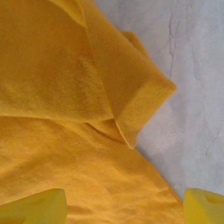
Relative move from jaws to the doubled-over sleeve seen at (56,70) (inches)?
left by 1 inch, up by 2 inches, forward by 2 inches
